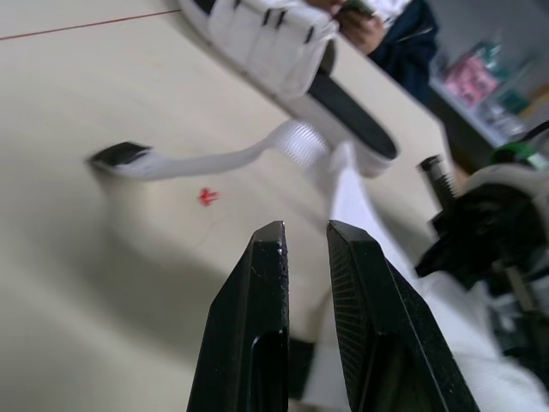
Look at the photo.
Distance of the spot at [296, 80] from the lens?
29.8 cm
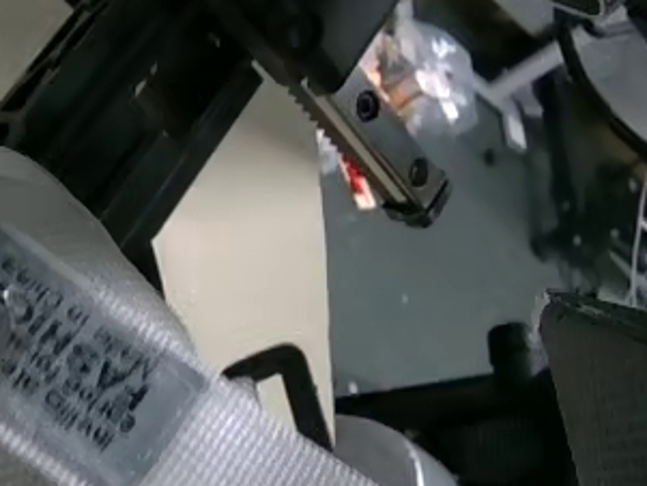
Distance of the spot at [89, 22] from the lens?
14.6 cm
